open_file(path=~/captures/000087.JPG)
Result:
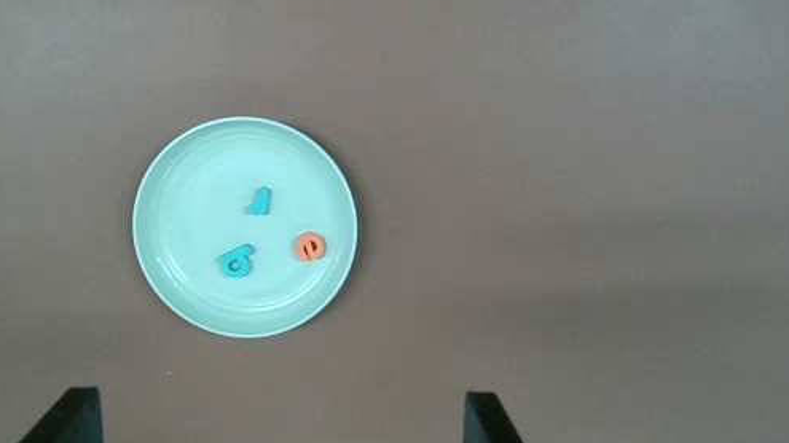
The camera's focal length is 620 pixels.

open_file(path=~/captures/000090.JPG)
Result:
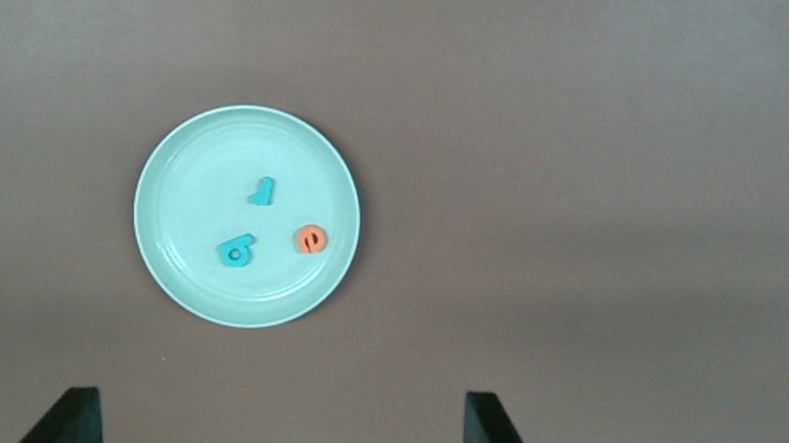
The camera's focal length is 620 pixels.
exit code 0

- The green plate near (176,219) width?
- 20.0 cm
